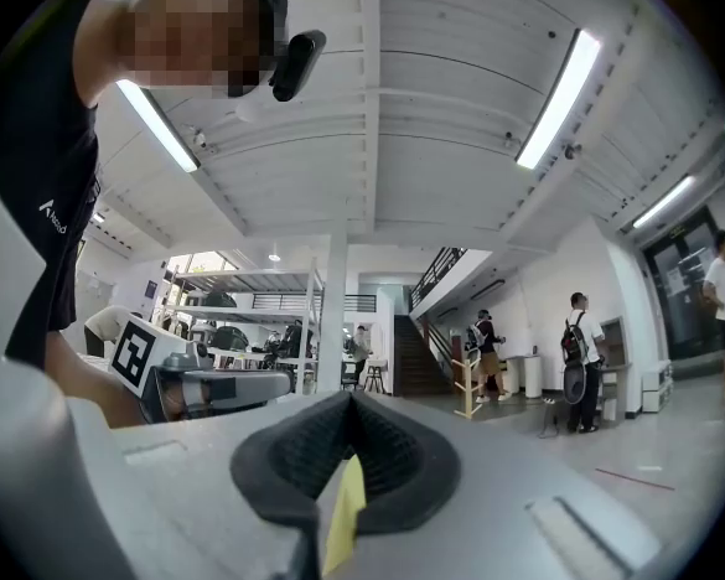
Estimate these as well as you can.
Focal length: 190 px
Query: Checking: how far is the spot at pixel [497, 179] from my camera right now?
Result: 182 centimeters
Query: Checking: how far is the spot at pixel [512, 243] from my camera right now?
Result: 268 centimeters
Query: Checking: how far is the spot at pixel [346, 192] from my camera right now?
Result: 224 centimeters
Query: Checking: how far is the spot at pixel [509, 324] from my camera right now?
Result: 388 centimeters
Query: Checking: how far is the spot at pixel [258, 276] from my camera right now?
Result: 198 centimeters
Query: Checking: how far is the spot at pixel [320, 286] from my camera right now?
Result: 230 centimeters
